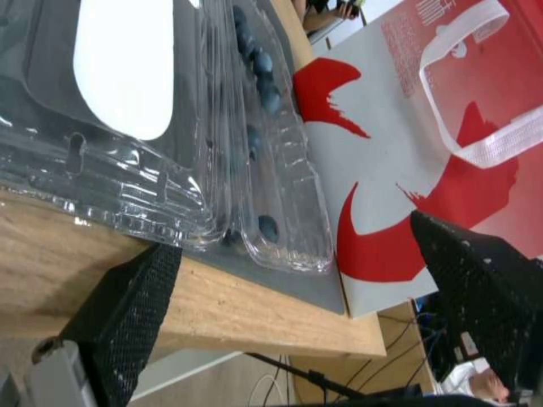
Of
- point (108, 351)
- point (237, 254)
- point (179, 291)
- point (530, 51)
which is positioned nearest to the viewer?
point (108, 351)

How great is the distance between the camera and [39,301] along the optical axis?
77 mm

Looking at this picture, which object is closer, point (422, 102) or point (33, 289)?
point (33, 289)

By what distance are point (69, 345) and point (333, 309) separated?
0.921 feet

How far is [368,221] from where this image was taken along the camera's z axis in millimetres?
361

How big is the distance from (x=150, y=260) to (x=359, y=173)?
1.063 ft

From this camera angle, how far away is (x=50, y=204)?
0.09 m

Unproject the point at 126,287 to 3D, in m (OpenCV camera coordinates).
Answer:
(-0.043, 0.018, 0.080)

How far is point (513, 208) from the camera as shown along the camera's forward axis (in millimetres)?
296

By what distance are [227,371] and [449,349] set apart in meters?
1.21

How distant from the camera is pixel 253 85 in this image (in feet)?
0.82

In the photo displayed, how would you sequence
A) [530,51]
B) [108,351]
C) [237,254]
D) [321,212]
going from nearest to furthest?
1. [108,351]
2. [237,254]
3. [321,212]
4. [530,51]

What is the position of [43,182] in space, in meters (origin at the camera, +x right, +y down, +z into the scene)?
(-0.071, -0.005, 0.084)

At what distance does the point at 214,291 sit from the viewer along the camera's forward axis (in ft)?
0.47

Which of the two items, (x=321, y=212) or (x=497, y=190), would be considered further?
(x=497, y=190)

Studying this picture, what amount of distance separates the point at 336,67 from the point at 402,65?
3.65 inches

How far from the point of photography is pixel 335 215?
0.39m

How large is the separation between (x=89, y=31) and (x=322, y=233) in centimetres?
17.4

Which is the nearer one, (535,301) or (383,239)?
(535,301)

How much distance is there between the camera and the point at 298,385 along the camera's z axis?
5.799ft

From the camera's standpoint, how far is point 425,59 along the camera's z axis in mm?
298

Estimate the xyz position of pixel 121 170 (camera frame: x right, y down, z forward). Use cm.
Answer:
(-5.5, -1.0, 10.1)

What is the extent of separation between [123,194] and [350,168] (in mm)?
323
